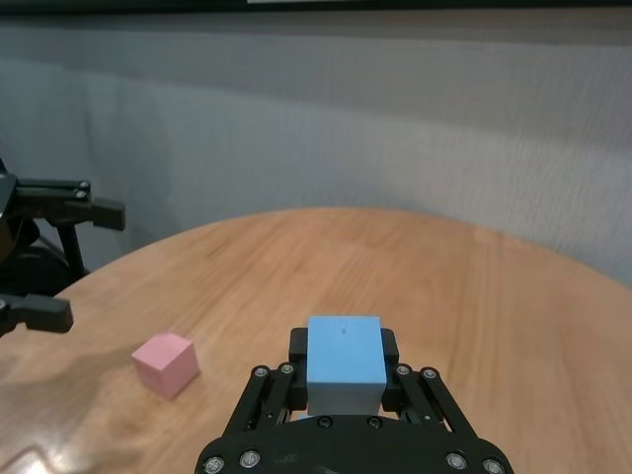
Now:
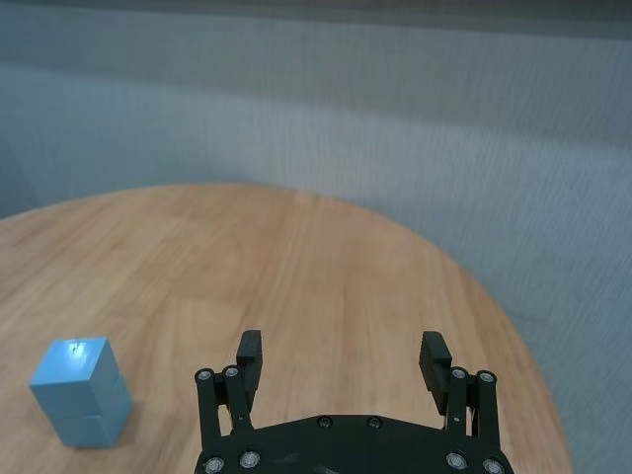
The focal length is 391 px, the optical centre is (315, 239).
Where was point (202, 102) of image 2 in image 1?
[382, 126]
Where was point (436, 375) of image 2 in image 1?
on the gripper
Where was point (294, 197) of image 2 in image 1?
[473, 232]
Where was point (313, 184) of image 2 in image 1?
[496, 220]
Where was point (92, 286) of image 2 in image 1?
[283, 309]
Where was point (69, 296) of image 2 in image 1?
[264, 317]
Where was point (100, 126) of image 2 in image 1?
[270, 144]
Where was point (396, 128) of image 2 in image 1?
[623, 167]
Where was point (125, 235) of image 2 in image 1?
[306, 257]
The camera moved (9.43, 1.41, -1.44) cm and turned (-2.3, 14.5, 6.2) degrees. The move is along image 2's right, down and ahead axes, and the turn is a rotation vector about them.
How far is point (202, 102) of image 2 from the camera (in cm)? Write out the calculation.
In image 1: (382, 126)
Lens distortion: small
With the camera's turn undone = (382, 126) rotated by (2.3, -14.5, -6.2) degrees = (269, 108)
Disparity in x = 269 - 202 = 67 px
Pixels from centre = 269 - 315 = -46 px
Depth = (focal length * move right - pixels from centre * move ahead) / disparity = (391 * 9.43 - (-46) * (-1.44)) / 67 = (3687.13 - 66.24) / 67 = 3620.89 / 67 = 54.0 cm
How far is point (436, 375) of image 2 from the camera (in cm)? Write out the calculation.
In image 1: it moves with the camera, so can't triangulate
Estimated depth ≈ 14.2 cm
